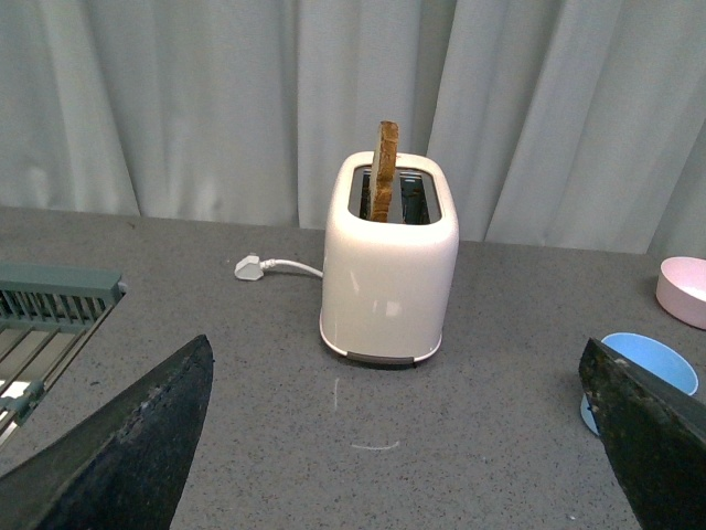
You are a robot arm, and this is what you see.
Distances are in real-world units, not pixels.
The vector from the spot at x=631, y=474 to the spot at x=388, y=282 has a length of thirty-three centimetres.
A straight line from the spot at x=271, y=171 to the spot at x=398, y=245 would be thirty-seven centimetres long.
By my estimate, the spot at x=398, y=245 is thirty-nine centimetres from the camera.
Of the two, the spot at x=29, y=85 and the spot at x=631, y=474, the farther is the spot at x=29, y=85.
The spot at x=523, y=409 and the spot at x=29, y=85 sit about seventy-nine centimetres from each other.
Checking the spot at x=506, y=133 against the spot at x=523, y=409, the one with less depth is the spot at x=523, y=409.
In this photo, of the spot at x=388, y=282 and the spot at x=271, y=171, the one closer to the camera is the spot at x=388, y=282.
